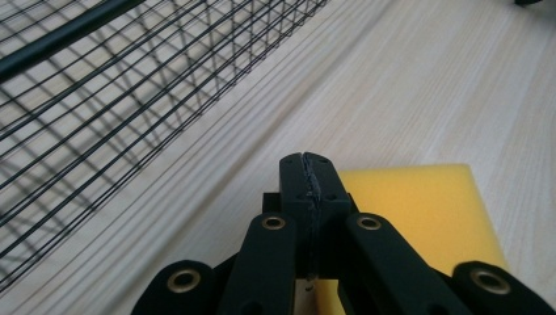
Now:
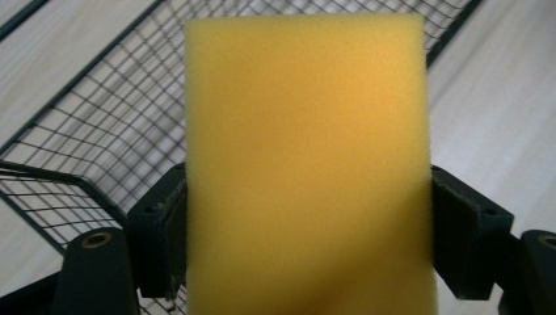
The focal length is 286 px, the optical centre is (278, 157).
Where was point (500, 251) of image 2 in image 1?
on the gripper
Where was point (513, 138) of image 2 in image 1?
[456, 81]
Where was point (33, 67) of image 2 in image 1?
out of view
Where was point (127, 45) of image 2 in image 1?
out of view
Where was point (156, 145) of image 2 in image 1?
out of view
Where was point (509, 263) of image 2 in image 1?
on the gripper
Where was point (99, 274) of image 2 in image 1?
on the gripper
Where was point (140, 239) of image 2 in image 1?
on the gripper
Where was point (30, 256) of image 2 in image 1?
out of view
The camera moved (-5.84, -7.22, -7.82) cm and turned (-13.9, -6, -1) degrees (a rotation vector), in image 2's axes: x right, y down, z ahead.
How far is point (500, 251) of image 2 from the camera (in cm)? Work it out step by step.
Same point in image 1: it moves with the camera, so can't triangulate
Depth by eye: about 6.6 cm
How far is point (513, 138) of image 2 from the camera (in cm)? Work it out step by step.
Same point in image 1: (456, 81)
Lens distortion: small
Without the rotation = (456, 81) rotated by (13.9, 6, 1) degrees = (526, -6)
Parallax in y = -6 - 138 = -144 px
Pixels from centre = -6 - 157 = -163 px
Depth = (focal length * move down - pixels from centre * move ahead) / parallax = (286 * (-7.22) - (-163) * (-7.82)) / (-144) = (-2064.92 - 1274.66) / (-144) = -3339.58 / (-144) = 23.2 cm
